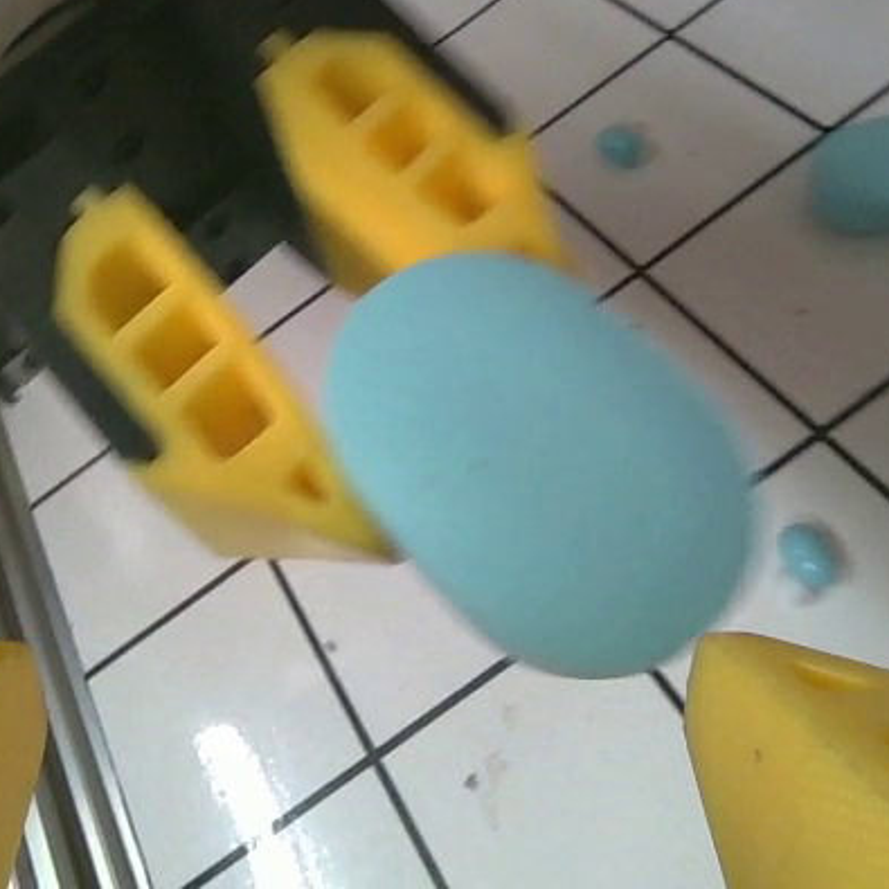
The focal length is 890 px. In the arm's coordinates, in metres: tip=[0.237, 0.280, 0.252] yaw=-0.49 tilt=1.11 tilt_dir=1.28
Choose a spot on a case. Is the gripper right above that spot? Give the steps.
Case: pixel (534, 462)
Going straight down, the gripper lands at: (642, 872)
Gap right in the image ≈ 0.021 m, ignoring height (the point only appears left of the landing spot because of the viewpoint)
Gap up in the image ≈ 0.022 m
Image right, in the arm's axes = (cos(yaw), sin(yaw)) = (cos(-0.49), sin(-0.49)) = (0.882, -0.471)
Image up, in the arm's axes = (-sin(yaw), cos(yaw)) = (0.471, 0.882)
Move = gap right × image right + gap up × image up = 0.021 × (0.882, -0.471) + 0.022 × (0.471, 0.882) = (0.029, 0.010) m
Goal = tip + move = (0.237, 0.280) + (0.029, 0.010) = (0.266, 0.290) m
Length of the move = √(0.029² + 0.010²) = 0.031 m
Lined up (within 0.02 m)? 0.031 ≥ 0.02, so no
